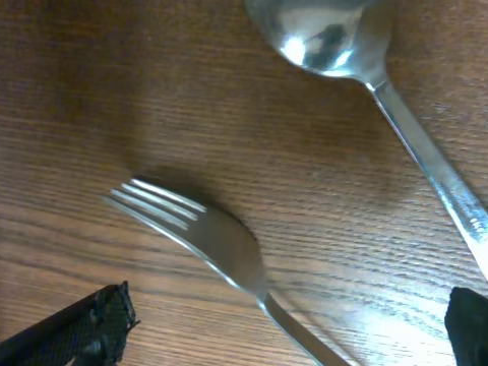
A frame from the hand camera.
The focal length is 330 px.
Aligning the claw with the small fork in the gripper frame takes 1.3in left and 0.0in up.
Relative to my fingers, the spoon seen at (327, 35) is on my right.
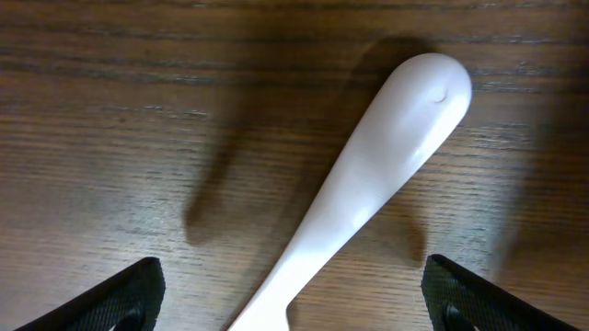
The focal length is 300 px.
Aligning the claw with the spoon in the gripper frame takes 1.2in right and 2.1in up.
